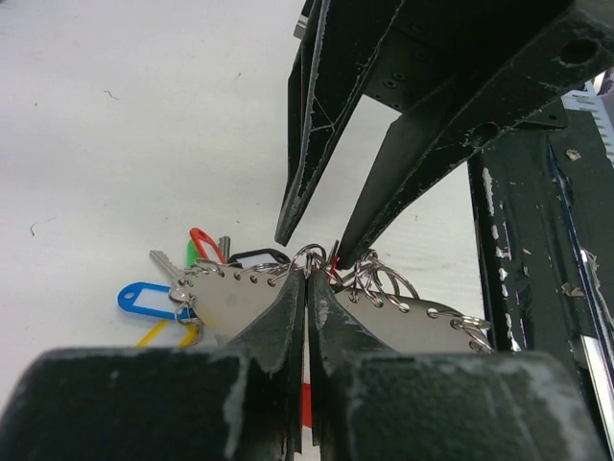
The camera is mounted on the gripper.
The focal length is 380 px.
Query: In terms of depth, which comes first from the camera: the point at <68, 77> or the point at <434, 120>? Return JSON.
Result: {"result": "point at <434, 120>"}
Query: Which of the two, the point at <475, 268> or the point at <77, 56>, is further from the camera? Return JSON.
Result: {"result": "point at <77, 56>"}
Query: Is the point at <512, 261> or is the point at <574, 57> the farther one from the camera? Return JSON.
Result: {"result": "point at <512, 261>"}
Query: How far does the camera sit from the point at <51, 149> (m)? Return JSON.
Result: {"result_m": 0.28}
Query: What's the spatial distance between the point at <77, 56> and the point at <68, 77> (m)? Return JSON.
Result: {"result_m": 0.03}
